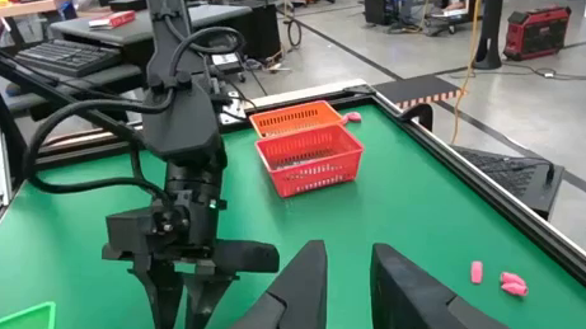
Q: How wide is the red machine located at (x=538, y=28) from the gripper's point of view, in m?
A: 0.512
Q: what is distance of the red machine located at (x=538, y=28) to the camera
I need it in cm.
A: 337.6
